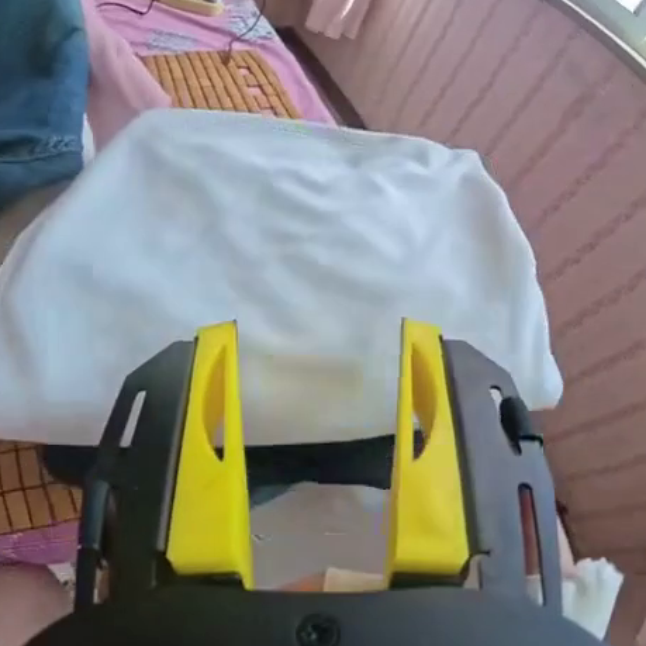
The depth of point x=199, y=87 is 63.5 cm.
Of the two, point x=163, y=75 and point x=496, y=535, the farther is point x=163, y=75.
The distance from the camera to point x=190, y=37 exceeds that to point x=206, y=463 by 64.4 cm.
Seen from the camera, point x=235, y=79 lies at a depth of 67.4 cm.
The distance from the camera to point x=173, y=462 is 7.3 cm.
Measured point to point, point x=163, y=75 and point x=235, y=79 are 14.1 cm apart.
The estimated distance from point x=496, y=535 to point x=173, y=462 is 6.2 cm.
